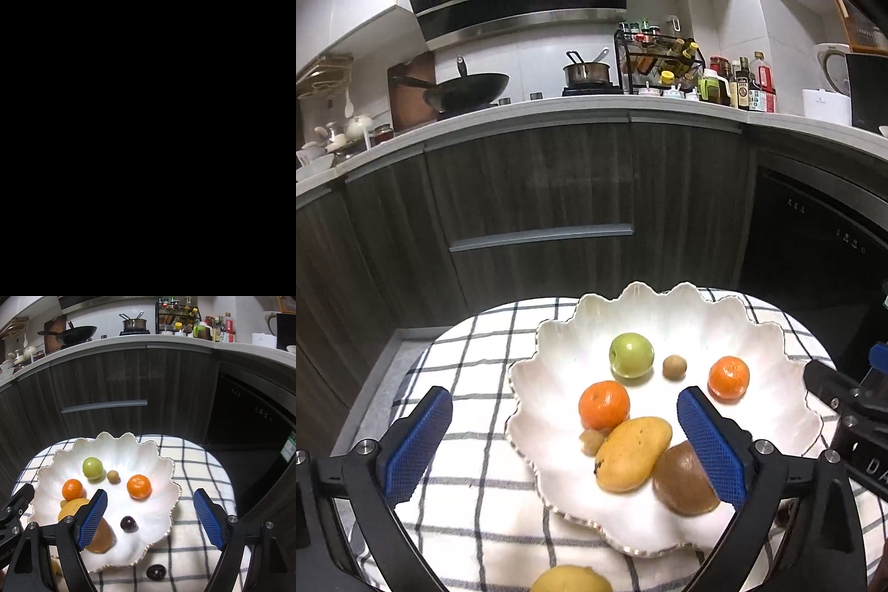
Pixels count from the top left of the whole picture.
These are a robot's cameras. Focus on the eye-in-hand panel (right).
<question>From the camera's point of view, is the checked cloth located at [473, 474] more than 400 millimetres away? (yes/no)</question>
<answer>no</answer>
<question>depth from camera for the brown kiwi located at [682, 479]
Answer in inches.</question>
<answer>roughly 6.4 inches</answer>
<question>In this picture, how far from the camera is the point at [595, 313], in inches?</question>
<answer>roughly 12.5 inches</answer>
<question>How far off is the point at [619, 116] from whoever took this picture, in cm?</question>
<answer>roughly 64.6 centimetres</answer>
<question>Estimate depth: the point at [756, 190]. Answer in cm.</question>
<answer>roughly 72.6 centimetres</answer>
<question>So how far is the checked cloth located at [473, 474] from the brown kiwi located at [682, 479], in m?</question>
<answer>roughly 0.186 metres</answer>
